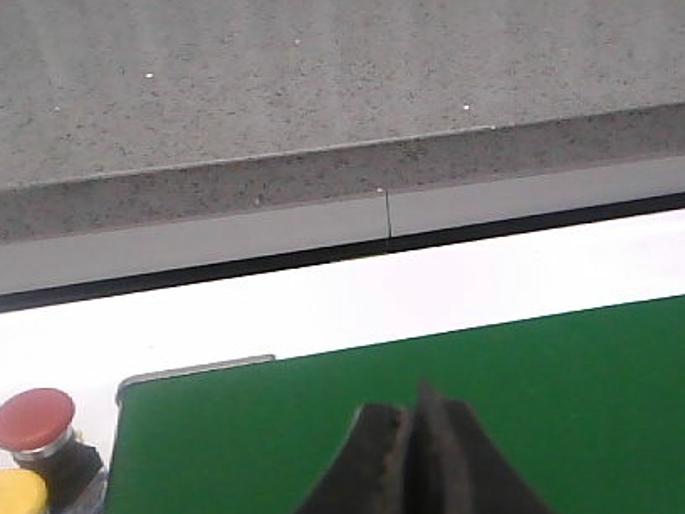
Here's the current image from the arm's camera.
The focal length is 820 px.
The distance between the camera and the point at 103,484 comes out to 44.7 centimeters.
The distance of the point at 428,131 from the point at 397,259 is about 10.0 centimeters.
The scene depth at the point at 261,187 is 55.9 centimeters.
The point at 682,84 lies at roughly 56.9 centimeters from the camera.
